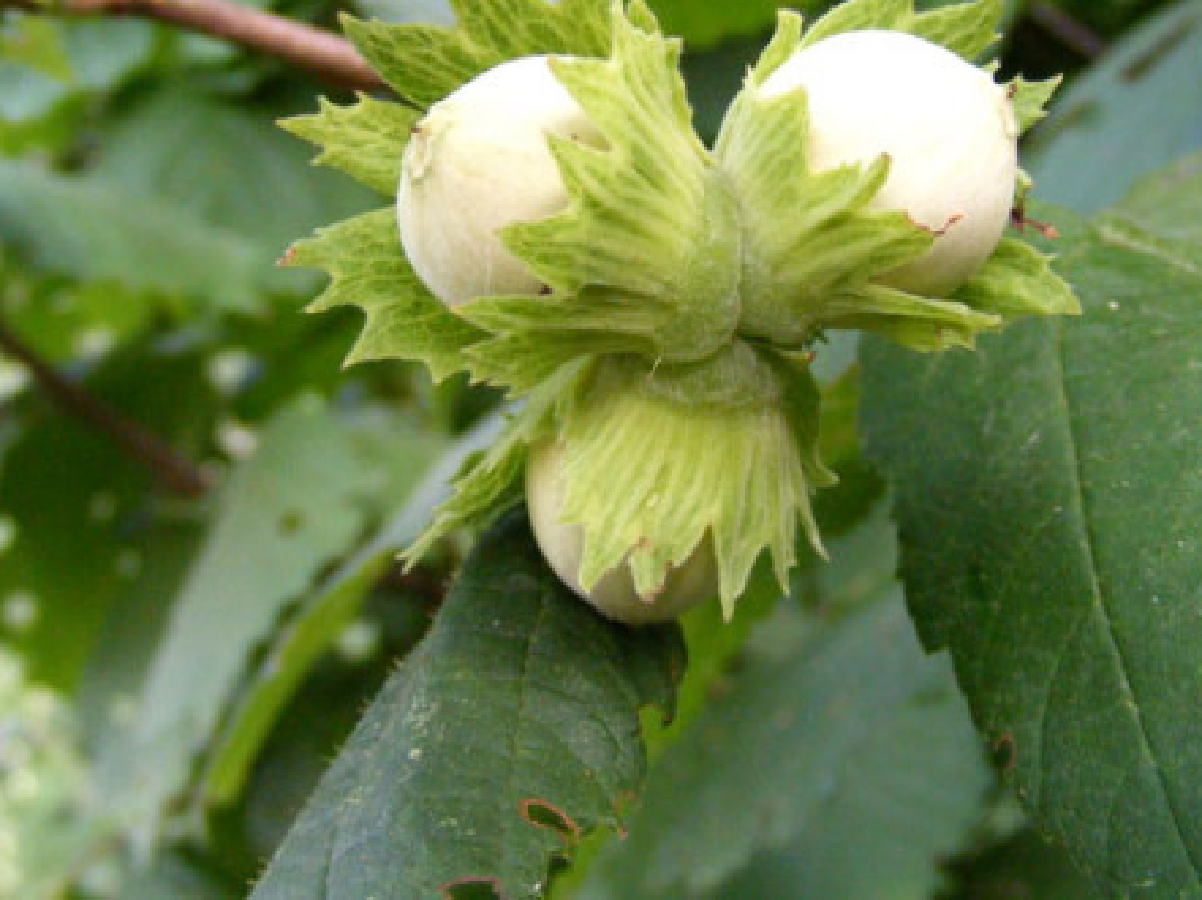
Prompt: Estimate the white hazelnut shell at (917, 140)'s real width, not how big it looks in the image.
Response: 16mm

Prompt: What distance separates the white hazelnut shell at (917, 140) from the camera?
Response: 142mm

